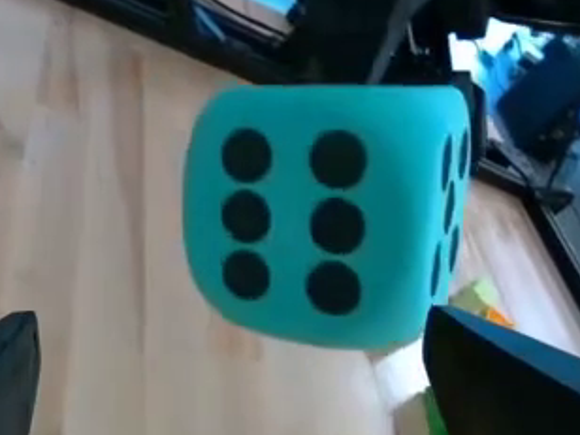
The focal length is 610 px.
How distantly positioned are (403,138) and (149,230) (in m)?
0.28

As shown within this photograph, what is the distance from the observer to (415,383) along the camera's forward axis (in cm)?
49.0

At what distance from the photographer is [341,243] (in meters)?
0.18

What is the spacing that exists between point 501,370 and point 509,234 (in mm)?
715

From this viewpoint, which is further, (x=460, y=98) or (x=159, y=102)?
(x=159, y=102)

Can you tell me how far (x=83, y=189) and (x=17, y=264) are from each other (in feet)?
0.28

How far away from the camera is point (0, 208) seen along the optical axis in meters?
0.36

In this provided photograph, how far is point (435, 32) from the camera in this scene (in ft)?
0.95

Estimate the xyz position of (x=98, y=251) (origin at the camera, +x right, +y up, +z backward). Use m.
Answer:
(-0.124, -0.022, -0.384)

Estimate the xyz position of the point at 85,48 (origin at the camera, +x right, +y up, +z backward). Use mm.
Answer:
(-177, 148, -515)

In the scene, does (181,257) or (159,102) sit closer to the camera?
(181,257)

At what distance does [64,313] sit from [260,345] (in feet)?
0.46

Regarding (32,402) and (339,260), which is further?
(339,260)

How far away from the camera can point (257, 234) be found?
190mm

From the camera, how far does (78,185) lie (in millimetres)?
408

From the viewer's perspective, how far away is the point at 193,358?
0.38 metres

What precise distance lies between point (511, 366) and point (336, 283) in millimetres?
98

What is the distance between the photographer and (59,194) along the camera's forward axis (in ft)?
1.29

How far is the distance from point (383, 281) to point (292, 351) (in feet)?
0.86

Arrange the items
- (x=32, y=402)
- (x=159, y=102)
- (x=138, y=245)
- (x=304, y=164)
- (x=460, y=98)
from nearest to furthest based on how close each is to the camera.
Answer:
(x=32, y=402), (x=304, y=164), (x=460, y=98), (x=138, y=245), (x=159, y=102)

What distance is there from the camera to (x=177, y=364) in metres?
0.37

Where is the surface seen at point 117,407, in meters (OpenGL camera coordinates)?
(-0.095, -0.105, -0.323)

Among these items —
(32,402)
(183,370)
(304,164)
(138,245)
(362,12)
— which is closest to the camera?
(32,402)
